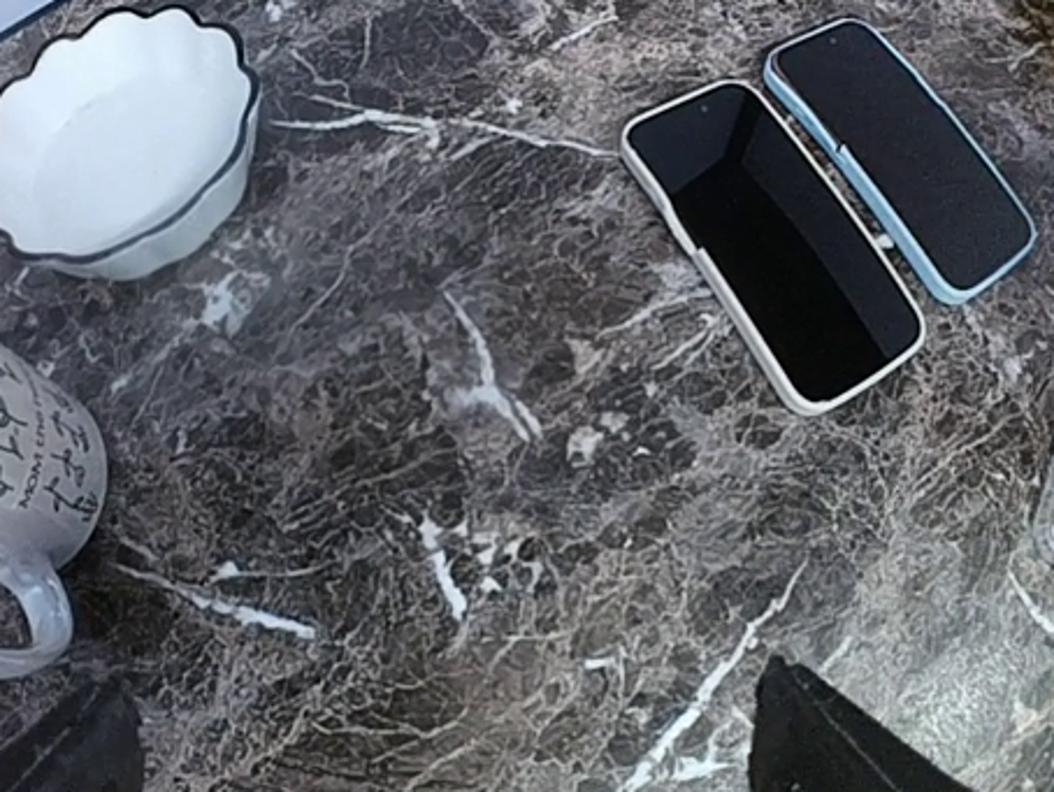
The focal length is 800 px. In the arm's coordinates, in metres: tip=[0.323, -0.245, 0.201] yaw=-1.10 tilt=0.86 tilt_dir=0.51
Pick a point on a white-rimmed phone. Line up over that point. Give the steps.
White-rimmed phone: at (823, 312)
Going straight down, the gripper lands at: (473, 684)
Error right in the image ≈ 0.147 m
Error up in the image ≈ 0.132 m
Image right, in the arm's axes = (cos(yaw), sin(yaw)) = (cos(-1.10), sin(-1.10)) = (0.454, -0.891)
Image up, in the arm's axes = (-sin(yaw), cos(yaw)) = (0.891, 0.454)
Move = error right × image right + error up × image up = 0.147 × (0.454, -0.891) + 0.132 × (0.891, 0.454) = (0.184, -0.071) m
Target = tip + move = (0.323, -0.245) + (0.184, -0.071) = (0.507, -0.316) m
Length of the move = √(0.184² + (-0.071)²) = 0.197 m
Lined up to begin with (within 0.02 m)? 0.197 ≥ 0.02, so no
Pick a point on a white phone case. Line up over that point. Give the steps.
White phone case: at (723, 291)
Going straight down, the gripper lands at: (473, 684)
Error right in the image ≈ 0.106 m
Error up in the image ≈ 0.144 m
Image right, in the arm's axes = (cos(yaw), sin(yaw)) = (cos(-1.10), sin(-1.10)) = (0.454, -0.891)
Image up, in the arm's axes = (-sin(yaw), cos(yaw)) = (0.891, 0.454)
Move = error right × image right + error up × image up = 0.106 × (0.454, -0.891) + 0.144 × (0.891, 0.454) = (0.176, -0.029) m
Target = tip + move = (0.323, -0.245) + (0.176, -0.029) = (0.499, -0.274) m
Length of the move = √(0.176² + (-0.029)²) = 0.178 m
Lined up to begin with (within 0.02 m)? 0.178 ≥ 0.02, so no
